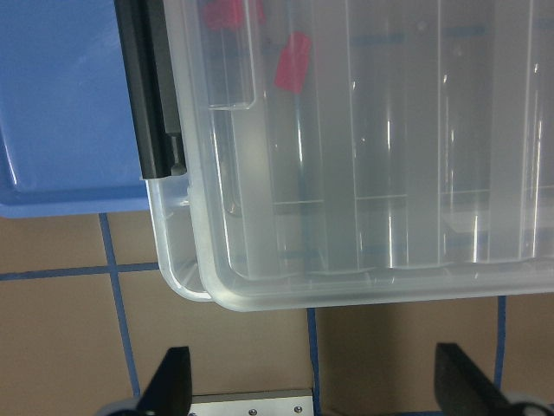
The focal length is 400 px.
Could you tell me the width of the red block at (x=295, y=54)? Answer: 0.8in
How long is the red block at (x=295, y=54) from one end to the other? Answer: 1.6in
